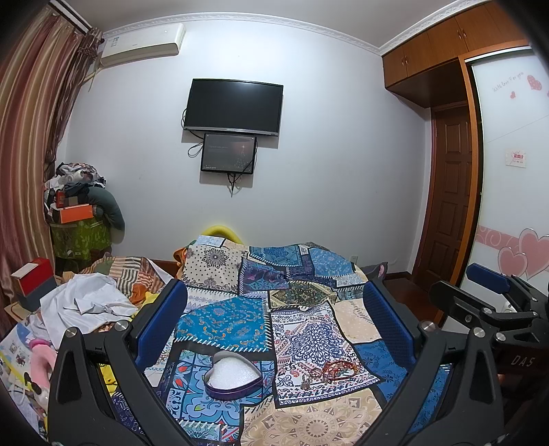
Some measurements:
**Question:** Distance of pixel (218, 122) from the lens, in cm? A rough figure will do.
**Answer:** About 142 cm from the camera.

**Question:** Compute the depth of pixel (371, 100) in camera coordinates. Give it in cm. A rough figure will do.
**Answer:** Roughly 165 cm.

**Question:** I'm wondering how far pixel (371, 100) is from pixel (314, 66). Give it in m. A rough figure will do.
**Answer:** About 0.64 m apart.

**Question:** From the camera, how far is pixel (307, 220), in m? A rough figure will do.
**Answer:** Its depth is about 1.77 m.

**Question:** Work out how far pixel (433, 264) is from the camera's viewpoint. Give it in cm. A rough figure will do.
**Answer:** About 171 cm.

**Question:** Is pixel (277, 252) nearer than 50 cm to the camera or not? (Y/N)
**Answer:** N

